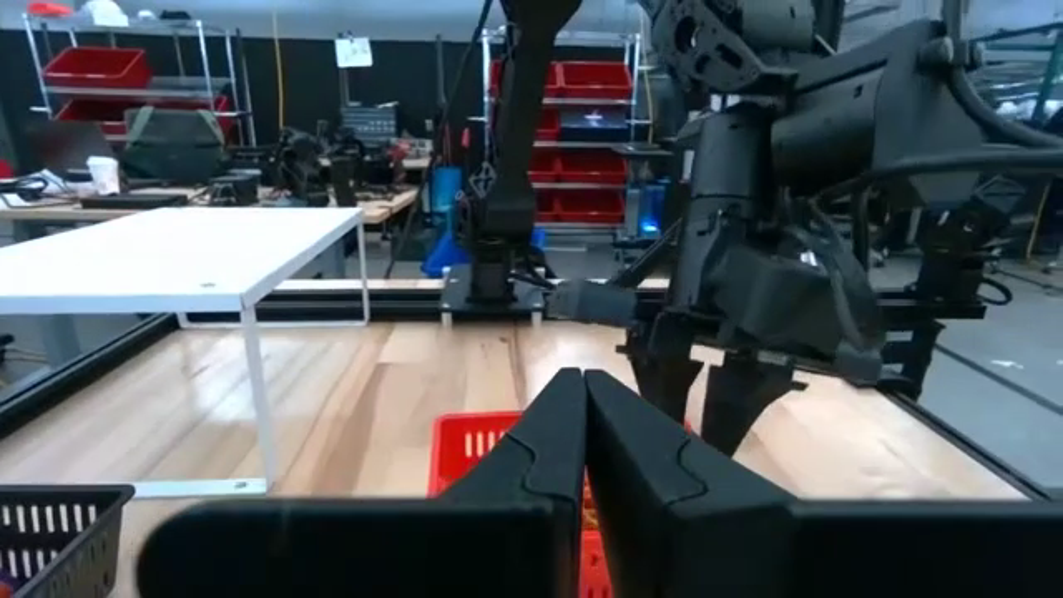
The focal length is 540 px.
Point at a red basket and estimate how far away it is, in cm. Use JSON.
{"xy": [87, 67], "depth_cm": 349.9}
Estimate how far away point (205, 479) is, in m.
0.36
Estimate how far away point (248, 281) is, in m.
0.32
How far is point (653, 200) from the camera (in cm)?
359.1
